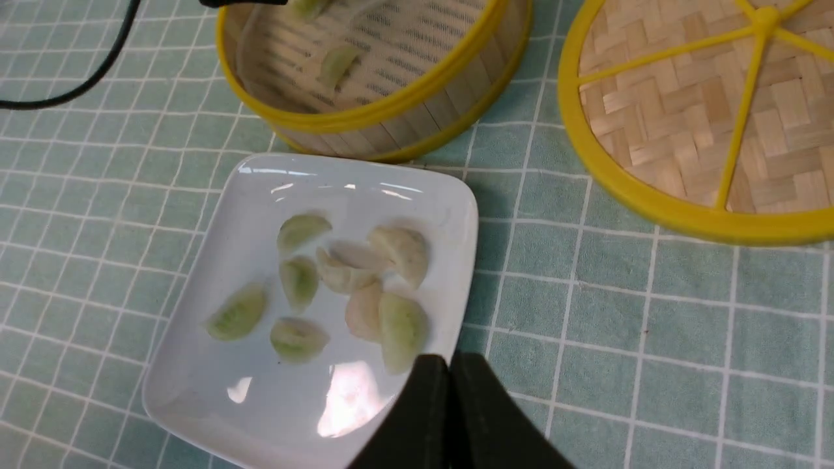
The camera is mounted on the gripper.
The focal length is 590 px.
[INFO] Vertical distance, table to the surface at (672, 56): 3.0 centimetres
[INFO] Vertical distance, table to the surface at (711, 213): 1.7 centimetres
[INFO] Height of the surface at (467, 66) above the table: 5.4 centimetres
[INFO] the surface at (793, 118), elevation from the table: 2.9 centimetres
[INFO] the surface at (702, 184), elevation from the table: 2.0 centimetres
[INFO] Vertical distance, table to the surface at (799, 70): 3.3 centimetres
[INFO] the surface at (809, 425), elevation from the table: 0.0 centimetres
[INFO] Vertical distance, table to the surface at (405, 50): 3.0 centimetres
